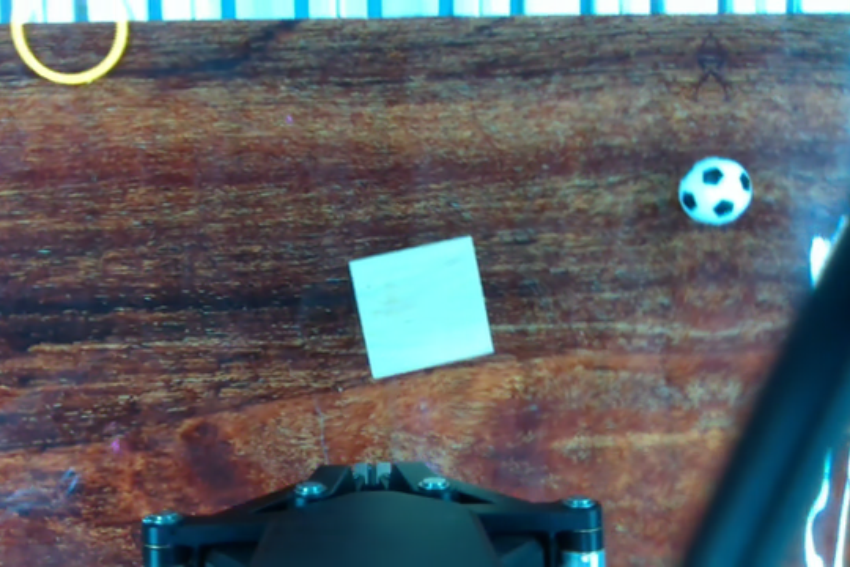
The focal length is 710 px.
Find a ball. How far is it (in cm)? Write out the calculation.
Pixel: (716, 191)
Endpoints: (691, 167), (740, 216)
Size in the image = sqrt((740 - 691)**2 + (216 - 167)**2) = 69 px
Real size ~ 3.7 cm
Distance from the camera = focal length * real size / size in the image = 710 * 3.7 / 69 = 38.1 cm
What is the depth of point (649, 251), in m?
0.411
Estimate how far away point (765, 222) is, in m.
0.413
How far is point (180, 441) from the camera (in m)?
0.404
